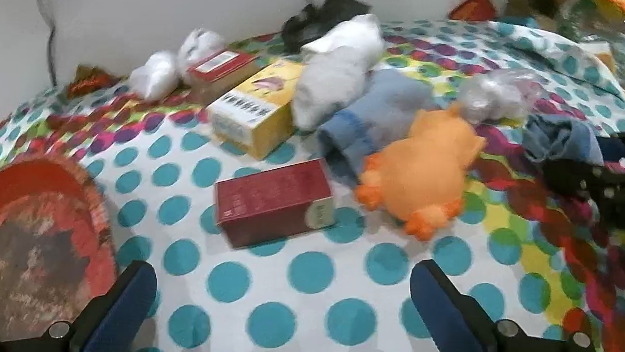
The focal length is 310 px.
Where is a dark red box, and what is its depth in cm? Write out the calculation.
Position in the image: (275, 202)
Edge pixels: (216, 219), (331, 191)
Apparent size = √((331 - 216)² + (219 - 191)²) = 118 px
Actual size ≈ 6.0 cm
Depth = focal length · actual size / apparent size = 310 · 6.0 / 118 = 15.8 cm
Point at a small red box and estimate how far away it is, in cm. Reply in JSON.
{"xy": [220, 68], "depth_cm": 23.7}
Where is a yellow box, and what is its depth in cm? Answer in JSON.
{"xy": [258, 114], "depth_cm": 20.9}
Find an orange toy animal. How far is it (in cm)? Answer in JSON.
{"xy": [424, 167], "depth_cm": 14.1}
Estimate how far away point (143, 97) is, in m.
0.287
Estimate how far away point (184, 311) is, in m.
0.150
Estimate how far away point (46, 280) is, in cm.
16.7
